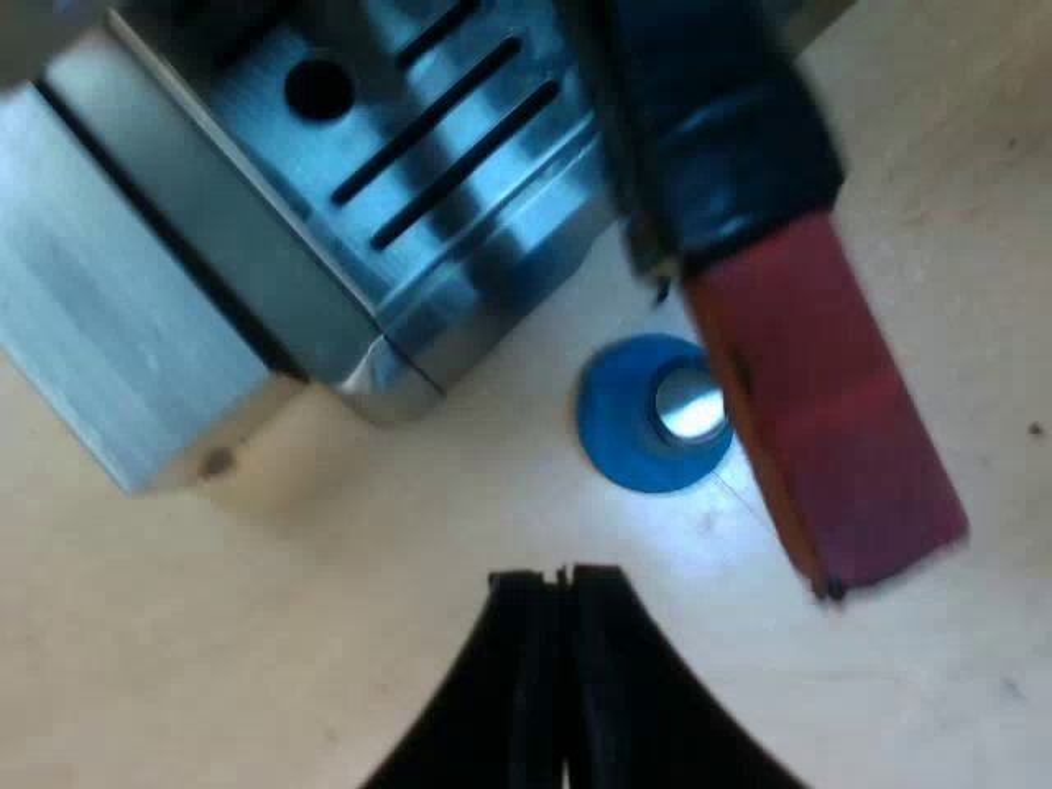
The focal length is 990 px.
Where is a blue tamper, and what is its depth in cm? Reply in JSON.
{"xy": [655, 415], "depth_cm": 25.6}
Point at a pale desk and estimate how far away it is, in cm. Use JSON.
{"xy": [247, 658], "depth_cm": 32.1}
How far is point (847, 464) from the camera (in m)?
0.131
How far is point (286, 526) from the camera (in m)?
0.322
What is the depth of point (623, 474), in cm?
31.1
